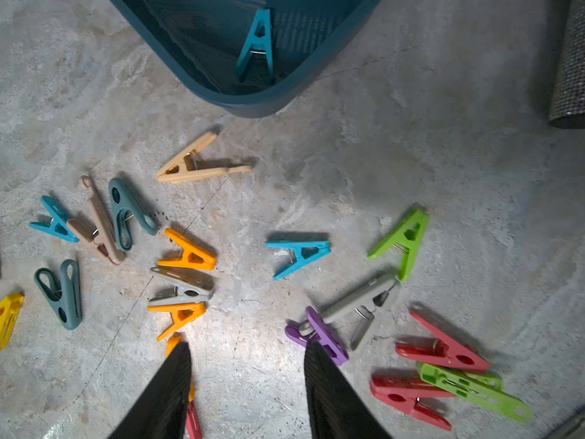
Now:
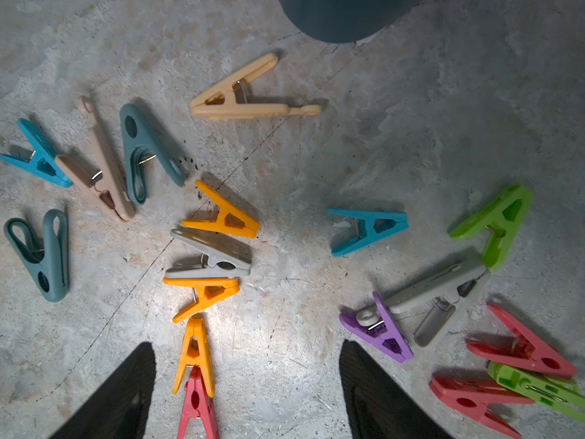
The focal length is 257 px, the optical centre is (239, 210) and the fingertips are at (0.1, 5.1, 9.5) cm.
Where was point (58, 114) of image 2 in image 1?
[68, 189]
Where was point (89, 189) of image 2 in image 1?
[90, 243]
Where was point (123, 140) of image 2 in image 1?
[112, 204]
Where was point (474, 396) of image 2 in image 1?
[403, 392]
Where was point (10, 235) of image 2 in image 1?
[38, 281]
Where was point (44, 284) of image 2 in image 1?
[63, 316]
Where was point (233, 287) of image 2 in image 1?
[200, 310]
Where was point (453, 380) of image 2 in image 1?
[386, 379]
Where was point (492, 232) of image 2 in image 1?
[401, 250]
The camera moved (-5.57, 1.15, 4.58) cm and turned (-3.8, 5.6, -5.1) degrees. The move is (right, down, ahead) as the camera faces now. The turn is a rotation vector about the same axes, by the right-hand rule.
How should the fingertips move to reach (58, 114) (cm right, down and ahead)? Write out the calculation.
Same point in image 1: (68, 189)
Lens distortion: small, but non-square pixels can throw off triangulation
Depth by eye ≈ 17.1 cm
Right of the camera ≈ -12.0 cm
Down from the camera ≈ -6.0 cm
Offset = (right, down, depth) - fingertips = (-12.0, -6.0, 17.1) - (0.1, 5.1, 9.5) = (-12.1, -11.1, 7.6) cm
If I closed now, would that point be between the fingertips? no
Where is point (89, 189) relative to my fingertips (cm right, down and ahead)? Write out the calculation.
Same point in image 1: (90, 243)
Lens distortion: small
Corrected for the turn = (90, 243) rotated by (3.8, -5.6, 5.1) degrees = (53, 212)
Shift in x = 53 - 89 = -36 px
Pixels from centre = 53 - 239 = -186 px
Depth = (focal length * move right - pixels from centre * move ahead) / shift = (257 * (-5.57) - (-186) * 4.58) / (-36) = (-1431.49 - (-851.88)) / (-36) = -579.61 / (-36) = 16.1 cm
Right of the camera = (x - centre x) * depth / focal length = (89 - 239) * 16.1 / 257 = -9.4 cm
Down from the camera = (y - centre y) * depth / focal length = (189 - 210) * 16.1 / 257 = -1.3 cm
Offset = (right, down, depth) - fingertips = (-9.4, -1.3, 16.1) - (0.1, 5.1, 9.5) = (-9.5, -6.4, 6.6) cm
If I closed now, would that point be between the fingertips? no
